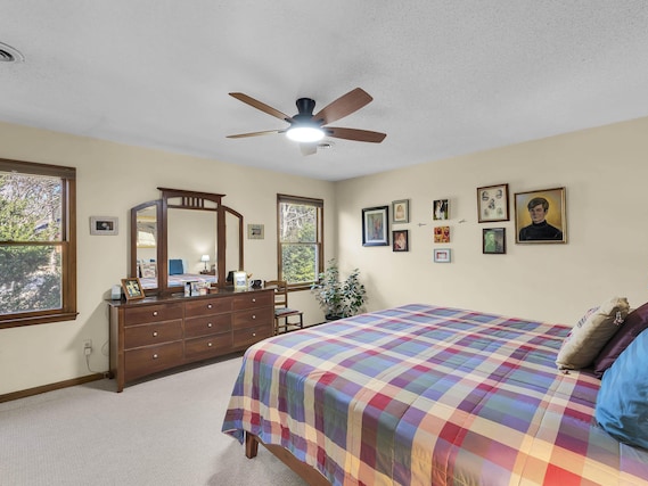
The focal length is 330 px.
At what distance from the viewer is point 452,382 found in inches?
59.6

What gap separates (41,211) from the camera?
3279mm

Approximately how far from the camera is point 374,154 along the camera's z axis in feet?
13.5

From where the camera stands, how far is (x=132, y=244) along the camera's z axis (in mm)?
3768

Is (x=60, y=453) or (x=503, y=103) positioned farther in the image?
(x=503, y=103)

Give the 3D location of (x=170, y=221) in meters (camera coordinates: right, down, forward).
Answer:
(-1.86, -0.26, 4.04)

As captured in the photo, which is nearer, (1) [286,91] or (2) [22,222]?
(1) [286,91]

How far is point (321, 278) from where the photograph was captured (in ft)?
18.2

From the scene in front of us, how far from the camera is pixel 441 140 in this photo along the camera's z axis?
3.62 meters

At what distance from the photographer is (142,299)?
138 inches

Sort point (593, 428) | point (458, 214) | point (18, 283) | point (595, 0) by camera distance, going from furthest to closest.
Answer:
point (458, 214)
point (18, 283)
point (595, 0)
point (593, 428)

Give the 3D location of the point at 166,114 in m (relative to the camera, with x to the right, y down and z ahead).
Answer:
(-1.35, -1.11, 2.88)

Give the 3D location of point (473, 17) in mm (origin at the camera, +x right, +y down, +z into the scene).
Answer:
(763, -1152, 1685)

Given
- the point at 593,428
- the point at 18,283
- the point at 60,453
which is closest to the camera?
the point at 593,428

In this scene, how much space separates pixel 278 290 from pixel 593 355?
387 cm

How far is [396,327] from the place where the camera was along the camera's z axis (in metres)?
2.55

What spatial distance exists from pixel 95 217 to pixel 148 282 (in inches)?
35.1

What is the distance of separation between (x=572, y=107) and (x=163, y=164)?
4.21 m

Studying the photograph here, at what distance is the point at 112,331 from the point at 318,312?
299 centimetres

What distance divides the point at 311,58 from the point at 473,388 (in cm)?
200

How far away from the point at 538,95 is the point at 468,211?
5.92 feet

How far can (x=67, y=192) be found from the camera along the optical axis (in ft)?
11.0

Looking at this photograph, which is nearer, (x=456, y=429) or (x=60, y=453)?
(x=456, y=429)
